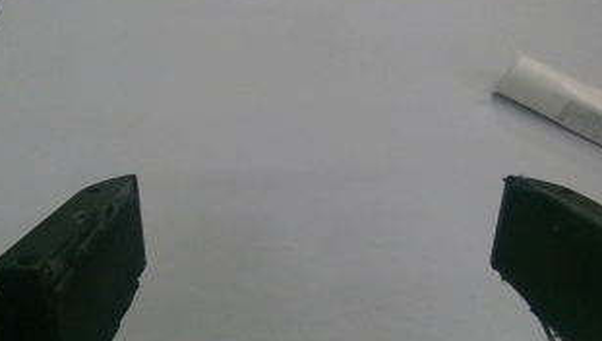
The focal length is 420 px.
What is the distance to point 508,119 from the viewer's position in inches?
9.89

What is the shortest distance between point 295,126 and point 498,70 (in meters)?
0.153

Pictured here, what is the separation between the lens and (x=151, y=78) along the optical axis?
0.747 ft

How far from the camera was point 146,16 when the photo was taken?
0.268 meters

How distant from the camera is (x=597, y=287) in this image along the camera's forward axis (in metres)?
0.074

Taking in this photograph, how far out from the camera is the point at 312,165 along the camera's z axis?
0.203 metres

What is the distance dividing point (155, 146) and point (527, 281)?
0.161m

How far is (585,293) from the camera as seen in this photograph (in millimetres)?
76

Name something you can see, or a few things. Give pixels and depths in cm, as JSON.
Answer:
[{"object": "white tube", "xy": [587, 111], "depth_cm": 23.8}]

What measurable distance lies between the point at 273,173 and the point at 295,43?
11.1 cm

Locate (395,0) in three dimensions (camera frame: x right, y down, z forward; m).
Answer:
(0.071, -0.128, 0.329)

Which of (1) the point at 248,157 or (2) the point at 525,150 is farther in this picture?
(2) the point at 525,150

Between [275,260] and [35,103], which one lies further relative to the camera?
[35,103]

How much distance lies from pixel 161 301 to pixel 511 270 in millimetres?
113

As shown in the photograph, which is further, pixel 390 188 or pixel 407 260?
pixel 390 188

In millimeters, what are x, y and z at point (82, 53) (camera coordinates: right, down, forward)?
(-125, -67, 234)

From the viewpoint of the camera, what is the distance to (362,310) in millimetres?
157

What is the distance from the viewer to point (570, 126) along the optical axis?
0.808 feet
